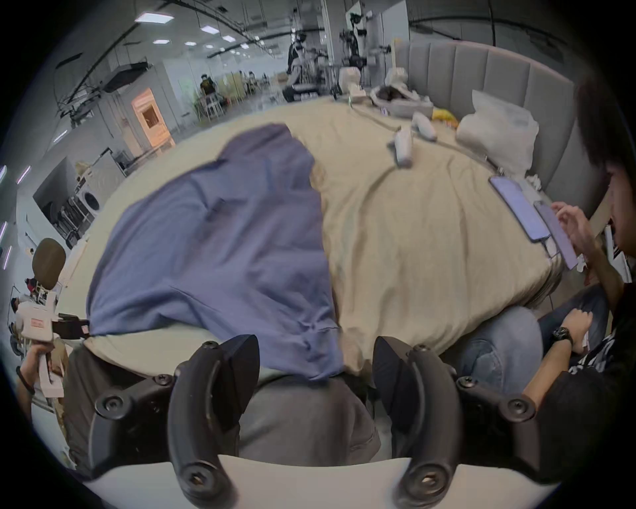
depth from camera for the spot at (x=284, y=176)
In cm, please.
About 30.3 centimetres
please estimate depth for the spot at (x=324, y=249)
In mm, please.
About 210 millimetres
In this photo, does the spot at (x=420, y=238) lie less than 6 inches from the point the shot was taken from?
No
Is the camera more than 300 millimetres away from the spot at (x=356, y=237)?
No
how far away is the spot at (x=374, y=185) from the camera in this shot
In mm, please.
About 269 millimetres
